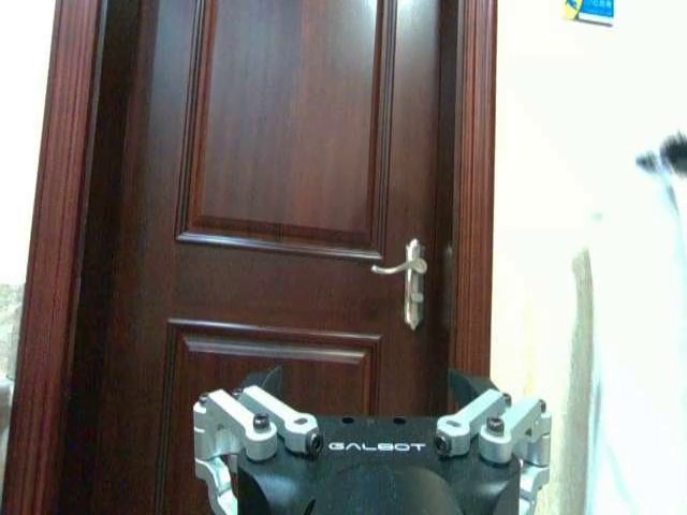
| farther from viewpoint the spot at pixel (81, 106) vs the spot at pixel (397, 113) | The spot at pixel (397, 113) |
| range to the towel near (637, 365) | 0.70 m |
| Distance (the towel near (637, 365), the spot at pixel (397, 113)) | 0.63 m |
